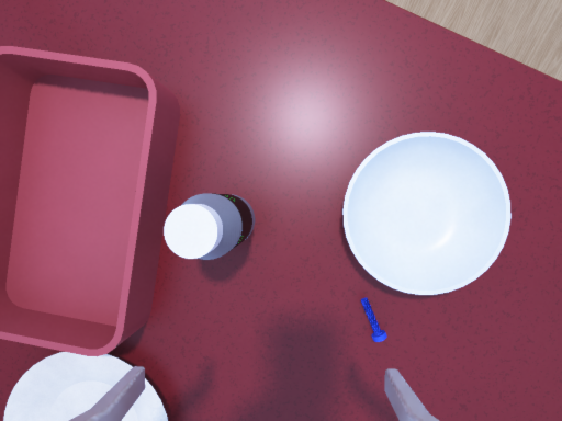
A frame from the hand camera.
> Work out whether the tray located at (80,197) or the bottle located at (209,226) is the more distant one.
tray
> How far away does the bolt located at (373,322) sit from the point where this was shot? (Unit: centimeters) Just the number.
28.0
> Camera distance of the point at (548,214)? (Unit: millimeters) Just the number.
275
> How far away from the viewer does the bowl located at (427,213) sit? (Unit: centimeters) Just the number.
27.8
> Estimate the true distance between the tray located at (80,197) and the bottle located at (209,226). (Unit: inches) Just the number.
6.7
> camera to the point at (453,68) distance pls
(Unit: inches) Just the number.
10.9
